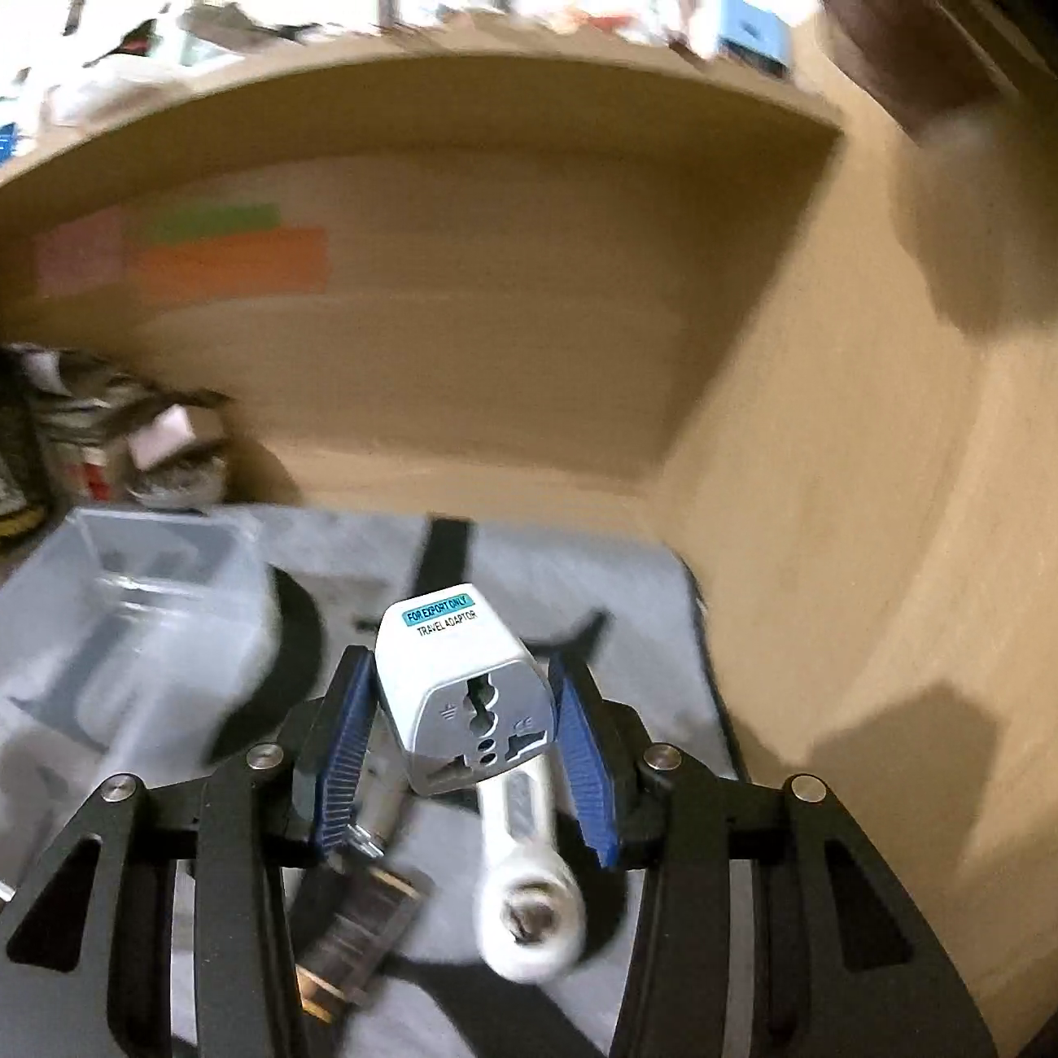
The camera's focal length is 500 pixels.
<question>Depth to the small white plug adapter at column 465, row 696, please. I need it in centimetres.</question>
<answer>The depth is 10.0 cm.</answer>
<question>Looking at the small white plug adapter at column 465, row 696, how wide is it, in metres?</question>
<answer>Around 0.033 m across.</answer>
